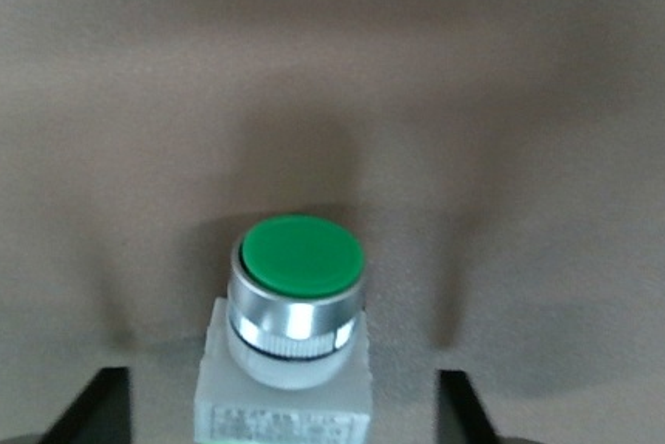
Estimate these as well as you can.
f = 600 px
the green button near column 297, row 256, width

Close to 0.9 in.

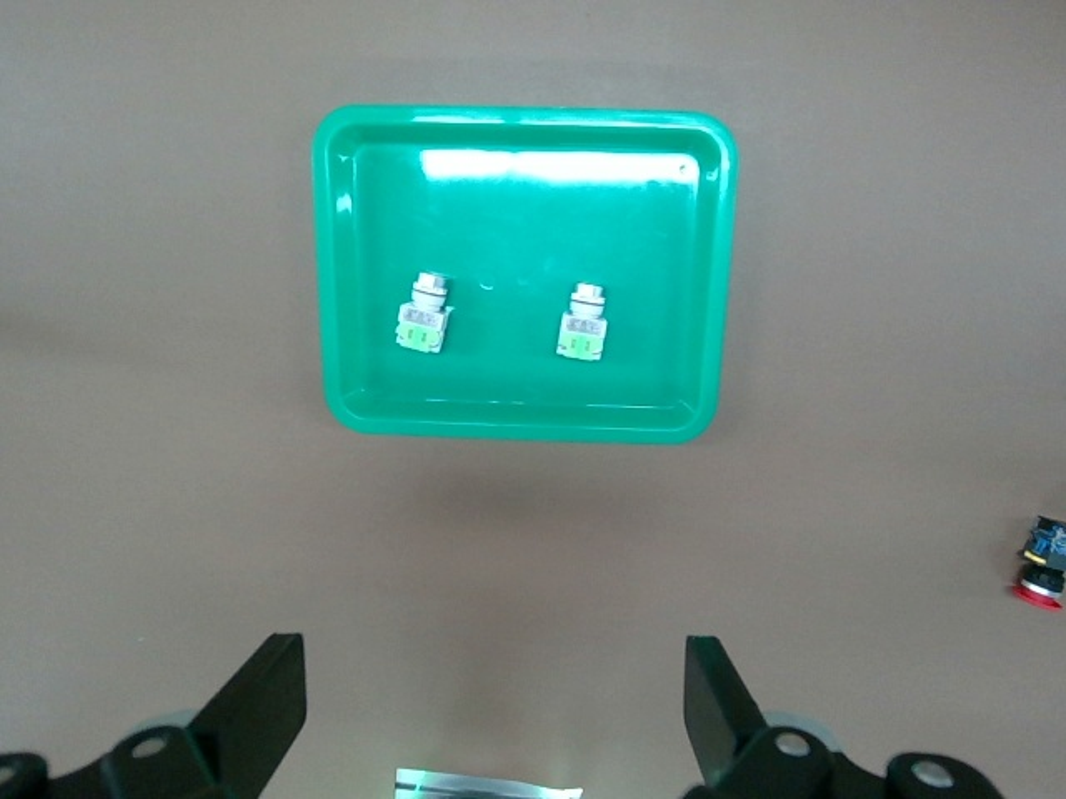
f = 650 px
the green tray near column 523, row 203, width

Close to 12.9 in.

